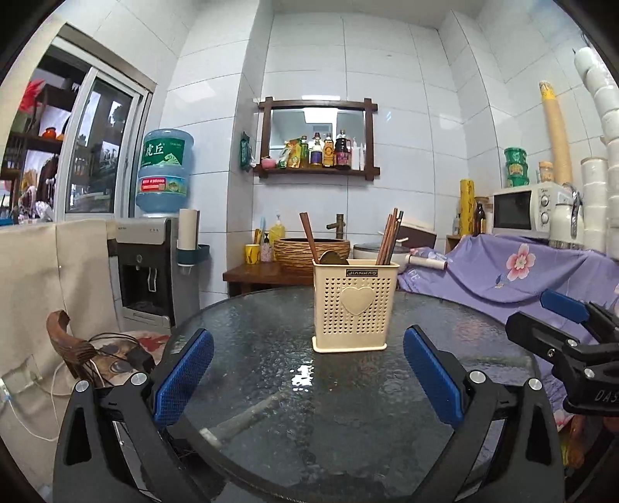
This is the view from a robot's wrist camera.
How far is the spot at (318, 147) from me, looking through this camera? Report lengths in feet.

4.3 feet

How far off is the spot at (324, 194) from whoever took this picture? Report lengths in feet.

4.7 feet

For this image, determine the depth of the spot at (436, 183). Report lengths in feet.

4.5 feet

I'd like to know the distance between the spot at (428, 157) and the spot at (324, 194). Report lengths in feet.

2.5 feet

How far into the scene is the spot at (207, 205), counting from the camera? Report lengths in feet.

3.5 feet

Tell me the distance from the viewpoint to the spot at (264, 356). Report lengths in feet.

1.2 feet

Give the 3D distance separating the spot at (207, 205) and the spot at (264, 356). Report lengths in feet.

3.0 feet

